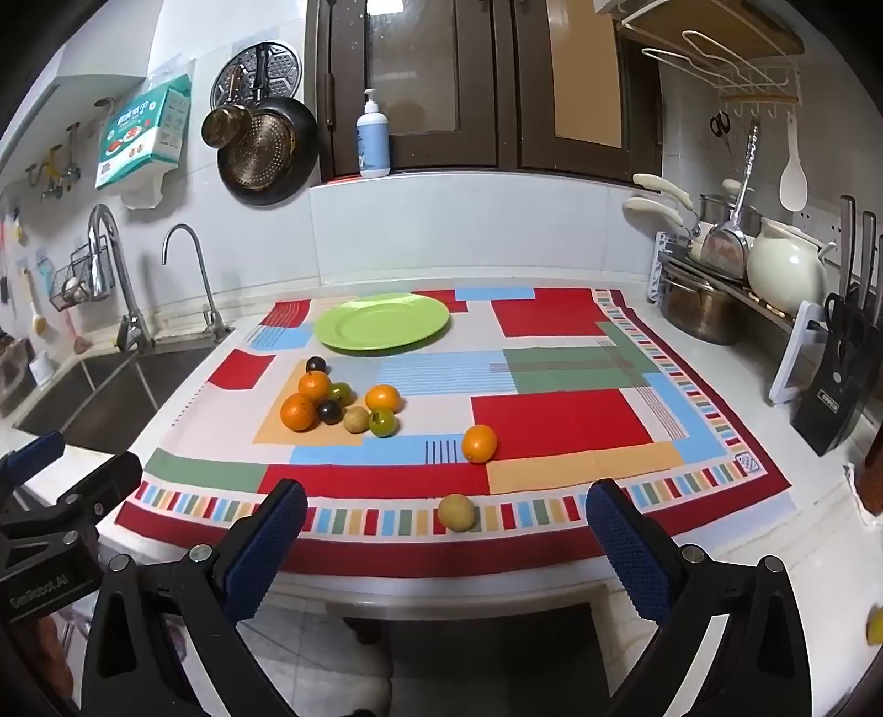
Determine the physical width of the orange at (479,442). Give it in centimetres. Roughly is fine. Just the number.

3

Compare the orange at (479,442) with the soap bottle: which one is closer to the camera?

orange

